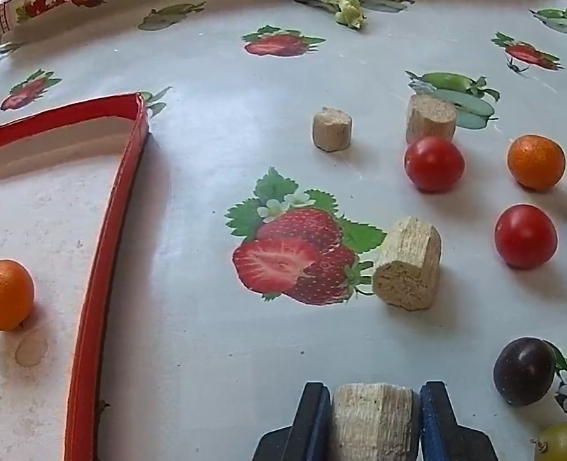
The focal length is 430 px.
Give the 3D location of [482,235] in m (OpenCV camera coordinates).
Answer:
(0.103, 0.001, 0.209)

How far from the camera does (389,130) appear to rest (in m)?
0.277

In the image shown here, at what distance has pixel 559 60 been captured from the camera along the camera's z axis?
38.8 centimetres

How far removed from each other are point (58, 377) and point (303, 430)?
133 mm

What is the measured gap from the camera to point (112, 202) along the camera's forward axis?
201mm

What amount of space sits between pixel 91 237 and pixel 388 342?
16.7cm

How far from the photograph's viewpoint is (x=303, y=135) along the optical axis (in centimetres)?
27.5

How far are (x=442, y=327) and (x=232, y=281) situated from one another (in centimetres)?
9.7

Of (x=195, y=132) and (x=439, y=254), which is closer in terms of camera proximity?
(x=439, y=254)

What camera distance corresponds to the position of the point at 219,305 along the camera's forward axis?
190 mm

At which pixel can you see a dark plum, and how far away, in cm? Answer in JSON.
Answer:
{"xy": [525, 371], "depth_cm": 13.5}

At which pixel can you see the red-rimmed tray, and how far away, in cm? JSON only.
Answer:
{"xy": [114, 217], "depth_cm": 20.3}

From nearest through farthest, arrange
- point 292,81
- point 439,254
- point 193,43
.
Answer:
1. point 439,254
2. point 292,81
3. point 193,43

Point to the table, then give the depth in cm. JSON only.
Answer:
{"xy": [226, 385], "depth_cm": 16.4}

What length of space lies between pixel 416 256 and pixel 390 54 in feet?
0.865

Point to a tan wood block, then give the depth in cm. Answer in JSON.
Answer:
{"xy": [371, 432], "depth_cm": 9.7}

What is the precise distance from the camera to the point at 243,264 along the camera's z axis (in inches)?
8.08

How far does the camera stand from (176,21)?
46.8cm

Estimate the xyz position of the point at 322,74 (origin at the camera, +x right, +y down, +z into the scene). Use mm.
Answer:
(27, -127, 336)

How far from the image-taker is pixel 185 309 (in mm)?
190

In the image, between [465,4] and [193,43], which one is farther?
[465,4]
